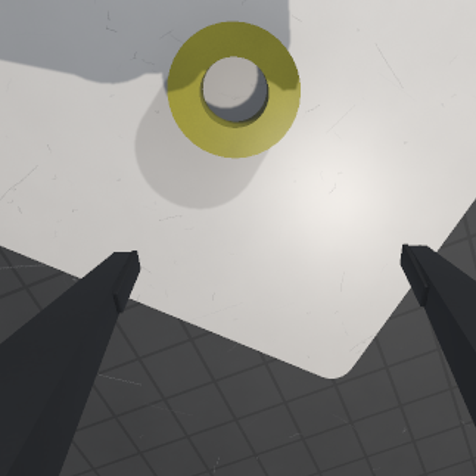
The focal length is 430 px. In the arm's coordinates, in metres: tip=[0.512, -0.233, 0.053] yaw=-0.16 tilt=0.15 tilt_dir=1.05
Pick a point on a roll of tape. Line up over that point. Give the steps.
Roll of tape: at (233, 131)
Going straight down, the gripper lands at: (255, 155)
Error right in the image ≈ -0.011 m
Error up in the image ≈ 0.016 m
Image right, in the arm's axes = (cos(yaw), sin(yaw)) = (cos(-0.16), sin(-0.16)) = (0.987, -0.159)
Image up, in the arm's axes = (-sin(yaw), cos(yaw)) = (0.159, 0.987)
Move = error right × image right + error up × image up = -0.011 × (0.987, -0.159) + 0.016 × (0.159, 0.987) = (-0.008, 0.018) m
New position = tip + move = (0.512, -0.233) + (-0.008, 0.018) = (0.504, -0.215) m
Distance to move = √((-0.008)² + 0.018²) = 0.01970 m
Lined up before the move (within 0.02 m)? 0.01970 < 0.02, so yes
